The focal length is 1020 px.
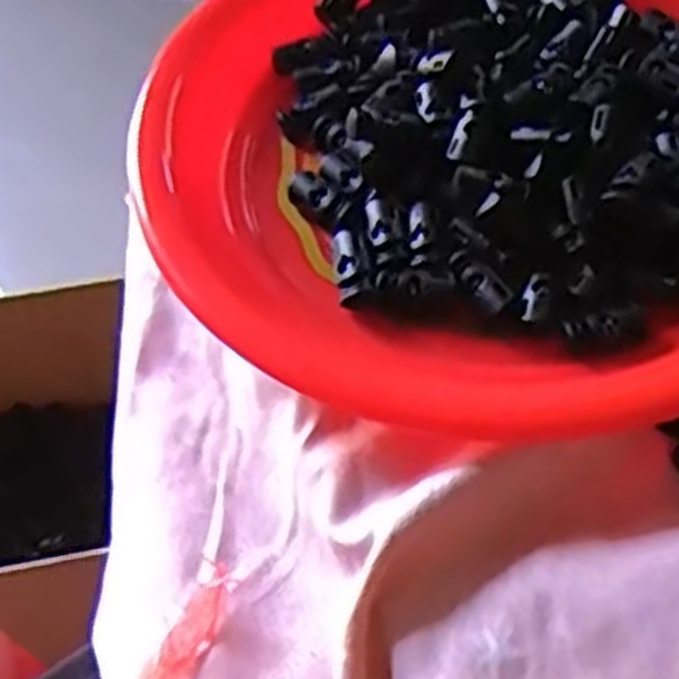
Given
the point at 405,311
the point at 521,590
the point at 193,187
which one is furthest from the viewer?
the point at 193,187

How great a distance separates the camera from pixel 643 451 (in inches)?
12.01

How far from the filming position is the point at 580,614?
280 mm

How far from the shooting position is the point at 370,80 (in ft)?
1.29

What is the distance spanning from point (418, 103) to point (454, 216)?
0.05 metres

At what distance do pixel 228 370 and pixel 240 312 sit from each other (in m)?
0.04

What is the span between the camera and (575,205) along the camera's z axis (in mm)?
341

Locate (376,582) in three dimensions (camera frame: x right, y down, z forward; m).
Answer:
(0.010, 0.069, 0.287)

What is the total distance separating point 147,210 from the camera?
1.167 ft

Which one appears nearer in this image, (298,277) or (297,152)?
(298,277)

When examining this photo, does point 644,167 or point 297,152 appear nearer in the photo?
point 644,167

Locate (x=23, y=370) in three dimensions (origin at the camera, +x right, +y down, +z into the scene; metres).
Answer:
(-0.256, 0.026, 0.850)

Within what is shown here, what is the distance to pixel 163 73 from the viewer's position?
0.39m

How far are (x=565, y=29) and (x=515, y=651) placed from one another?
23.4 centimetres

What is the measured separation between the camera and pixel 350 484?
0.31 m

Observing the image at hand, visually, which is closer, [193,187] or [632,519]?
[632,519]

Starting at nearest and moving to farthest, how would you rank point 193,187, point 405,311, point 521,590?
point 521,590 → point 405,311 → point 193,187

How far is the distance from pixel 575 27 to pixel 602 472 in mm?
178

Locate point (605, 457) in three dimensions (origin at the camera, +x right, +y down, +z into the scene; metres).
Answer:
(0.081, 0.036, 0.304)

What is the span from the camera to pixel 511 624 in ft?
0.93

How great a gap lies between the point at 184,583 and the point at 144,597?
17 millimetres

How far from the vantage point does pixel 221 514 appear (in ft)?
1.12

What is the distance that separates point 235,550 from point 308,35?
21.4 centimetres
